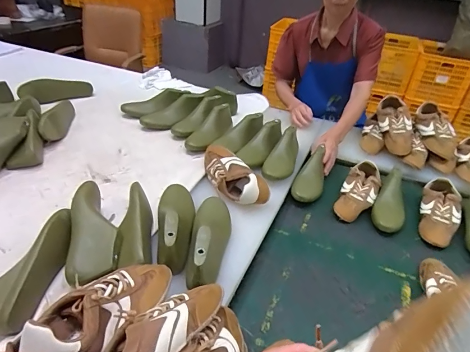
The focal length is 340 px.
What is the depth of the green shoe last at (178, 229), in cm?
75.9
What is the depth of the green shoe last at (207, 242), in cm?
73.4
